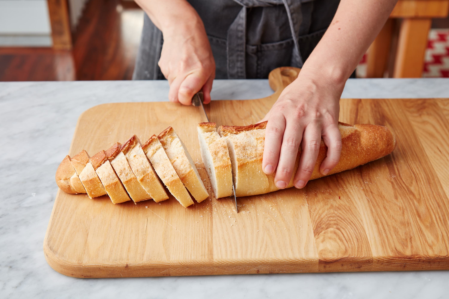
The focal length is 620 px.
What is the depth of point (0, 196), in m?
0.737
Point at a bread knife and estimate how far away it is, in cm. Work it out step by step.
Location: (197, 103)
Edges: (196, 93), (237, 212)
Span in pixels = sqrt((237 - 196)^2 + (212 - 93)^2) = 126 px
True span: about 17.3 cm
Distance from the camera = focal length * true span / span in pixels = 620 * 17.3 / 126 = 85.1 cm
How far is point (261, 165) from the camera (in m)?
0.707
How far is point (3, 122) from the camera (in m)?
0.854
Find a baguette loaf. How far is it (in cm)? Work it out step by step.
Location: (253, 151)
Edges: (231, 161), (394, 141)
Span in pixels = sqrt((394 - 231)^2 + (161 - 141)^2) = 164 px
True span: about 19.5 cm
Distance from the camera = focal length * true span / span in pixels = 620 * 19.5 / 164 = 73.7 cm
